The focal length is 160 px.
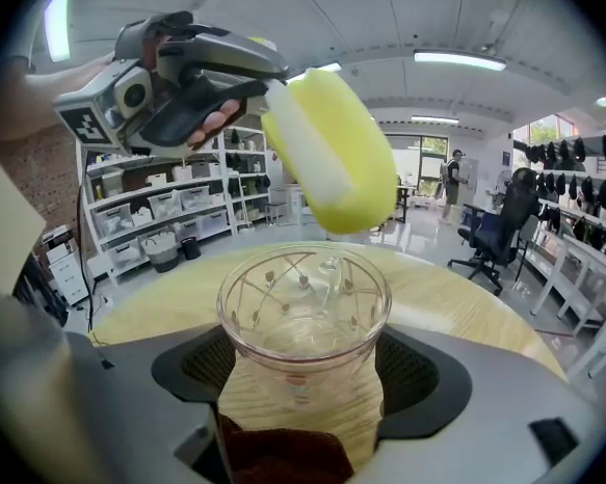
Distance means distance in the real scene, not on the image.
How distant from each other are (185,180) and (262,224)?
1655 millimetres

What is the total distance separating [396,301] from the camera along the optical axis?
0.543ft

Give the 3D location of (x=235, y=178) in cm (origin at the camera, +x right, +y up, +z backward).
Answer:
(-116.1, 109.9, -249.1)

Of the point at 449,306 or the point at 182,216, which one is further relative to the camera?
the point at 182,216

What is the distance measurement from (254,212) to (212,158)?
1236 millimetres

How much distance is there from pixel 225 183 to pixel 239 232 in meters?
0.877

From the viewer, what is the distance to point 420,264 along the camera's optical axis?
0.231m

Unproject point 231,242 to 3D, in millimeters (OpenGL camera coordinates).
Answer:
(-1144, -5, -2391)

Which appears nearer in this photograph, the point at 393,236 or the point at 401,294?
the point at 401,294

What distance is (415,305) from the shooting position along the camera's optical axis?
0.153 m

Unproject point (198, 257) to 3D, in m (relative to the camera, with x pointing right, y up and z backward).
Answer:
(-1.449, -0.201, -1.944)

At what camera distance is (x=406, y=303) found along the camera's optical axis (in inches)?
6.24

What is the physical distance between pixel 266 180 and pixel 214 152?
3.755 ft

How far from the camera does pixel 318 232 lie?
256.8 centimetres

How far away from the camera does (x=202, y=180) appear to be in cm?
203.8

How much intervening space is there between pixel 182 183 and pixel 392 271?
256.8 cm

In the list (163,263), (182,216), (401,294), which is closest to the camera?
(401,294)

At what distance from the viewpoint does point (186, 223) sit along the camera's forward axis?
1924 millimetres

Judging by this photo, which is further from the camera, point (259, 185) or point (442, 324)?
point (259, 185)

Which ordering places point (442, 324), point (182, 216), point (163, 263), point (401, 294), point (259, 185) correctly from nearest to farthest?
point (442, 324), point (401, 294), point (163, 263), point (182, 216), point (259, 185)

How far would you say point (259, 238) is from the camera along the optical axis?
8.300ft

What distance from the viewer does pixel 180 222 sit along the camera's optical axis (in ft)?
6.252

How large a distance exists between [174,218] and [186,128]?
2488 millimetres
